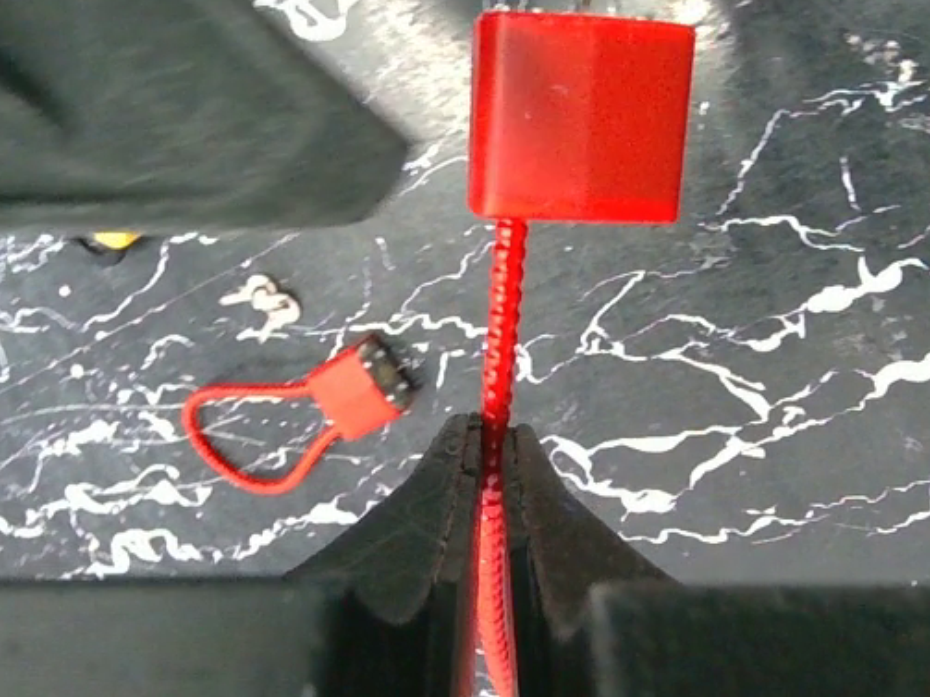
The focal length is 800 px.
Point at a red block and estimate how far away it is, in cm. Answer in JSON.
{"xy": [579, 76], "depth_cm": 11.8}
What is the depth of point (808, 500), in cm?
29.0
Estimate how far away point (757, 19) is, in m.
0.223
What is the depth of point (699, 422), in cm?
29.1
